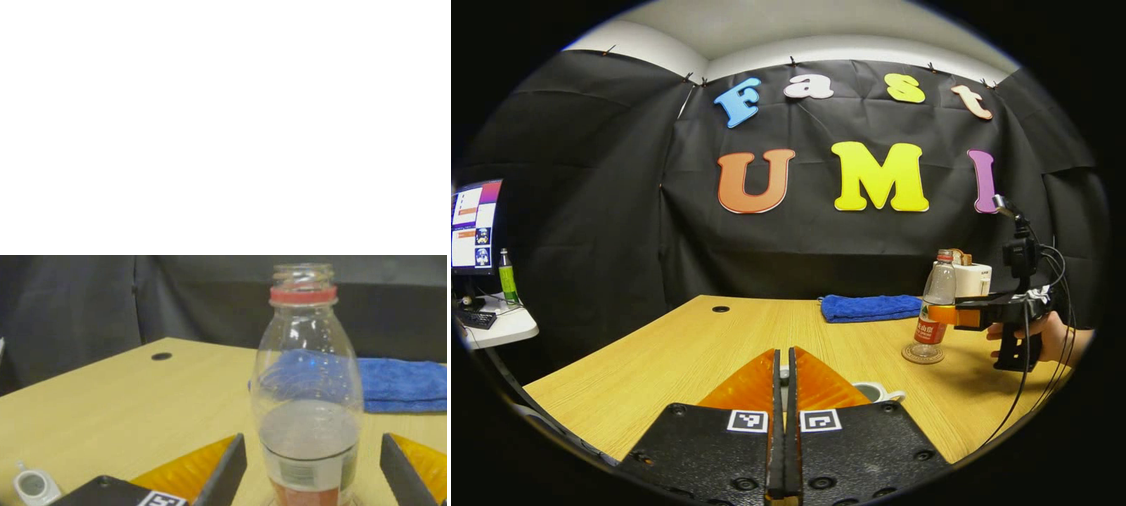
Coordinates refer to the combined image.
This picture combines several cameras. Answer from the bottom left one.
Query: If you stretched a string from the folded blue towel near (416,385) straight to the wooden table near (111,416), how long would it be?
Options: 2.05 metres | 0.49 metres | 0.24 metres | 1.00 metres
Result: 0.49 metres
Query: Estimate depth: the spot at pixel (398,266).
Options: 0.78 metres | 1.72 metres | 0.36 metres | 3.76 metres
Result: 0.36 metres
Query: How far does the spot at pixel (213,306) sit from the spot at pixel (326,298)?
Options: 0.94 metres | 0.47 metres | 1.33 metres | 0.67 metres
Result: 0.67 metres
